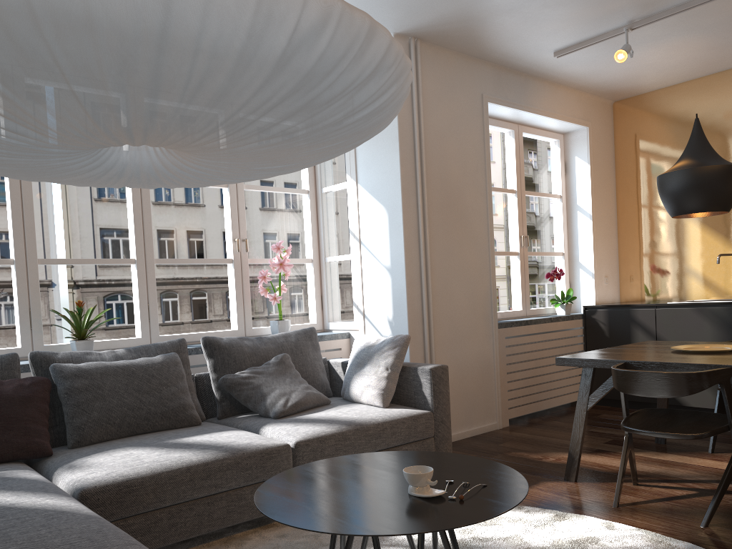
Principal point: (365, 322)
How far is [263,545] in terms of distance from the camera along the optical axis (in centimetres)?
275

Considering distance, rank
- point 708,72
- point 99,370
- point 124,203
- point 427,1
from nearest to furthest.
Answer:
1. point 99,370
2. point 427,1
3. point 708,72
4. point 124,203

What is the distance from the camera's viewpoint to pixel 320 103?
1.40 meters

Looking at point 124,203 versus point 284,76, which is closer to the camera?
point 284,76

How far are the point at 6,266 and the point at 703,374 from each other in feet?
186

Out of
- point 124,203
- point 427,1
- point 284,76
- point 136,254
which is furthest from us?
point 124,203

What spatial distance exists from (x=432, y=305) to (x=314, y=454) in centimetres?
167

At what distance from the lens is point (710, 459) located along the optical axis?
3.74 metres

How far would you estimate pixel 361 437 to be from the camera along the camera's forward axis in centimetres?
322

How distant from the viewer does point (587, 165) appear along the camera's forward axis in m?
5.74

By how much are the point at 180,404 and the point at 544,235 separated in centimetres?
5089

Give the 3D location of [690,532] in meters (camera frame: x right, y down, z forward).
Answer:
(1.37, 0.89, 2.66)

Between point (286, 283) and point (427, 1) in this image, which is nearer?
point (427, 1)

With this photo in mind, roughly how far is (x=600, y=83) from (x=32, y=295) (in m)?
4.71

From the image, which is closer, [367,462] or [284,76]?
[284,76]

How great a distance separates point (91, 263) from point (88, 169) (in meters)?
2.29

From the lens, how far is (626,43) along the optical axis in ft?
13.7

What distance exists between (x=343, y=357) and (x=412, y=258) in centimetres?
94

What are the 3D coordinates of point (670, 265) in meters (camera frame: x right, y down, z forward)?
(2.74, -0.51, 5.70)

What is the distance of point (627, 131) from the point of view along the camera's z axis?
591cm

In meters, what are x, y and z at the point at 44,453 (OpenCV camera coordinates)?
(-1.42, 0.58, 2.80)

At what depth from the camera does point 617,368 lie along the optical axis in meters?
2.96

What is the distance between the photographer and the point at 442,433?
3.62 metres
